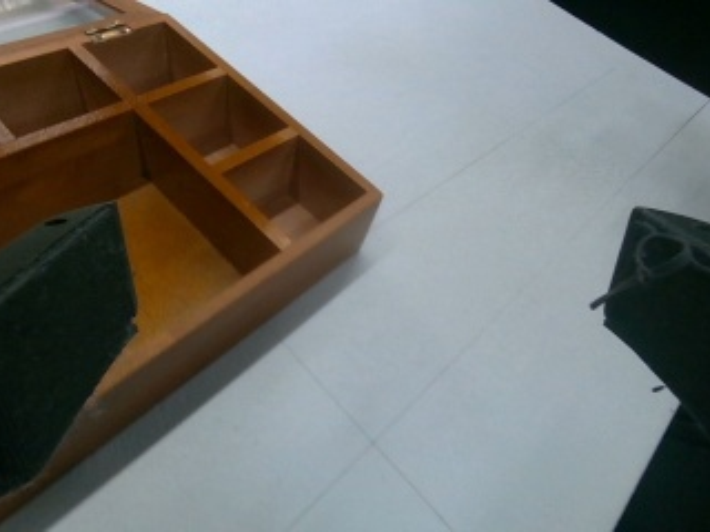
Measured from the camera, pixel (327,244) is 10 inches away.
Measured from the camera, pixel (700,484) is 10 inches away.
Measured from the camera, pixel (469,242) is 13 inches away.
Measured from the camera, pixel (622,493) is 10 inches away.
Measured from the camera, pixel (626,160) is 17 inches away.
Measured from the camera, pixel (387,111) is 15 inches away.
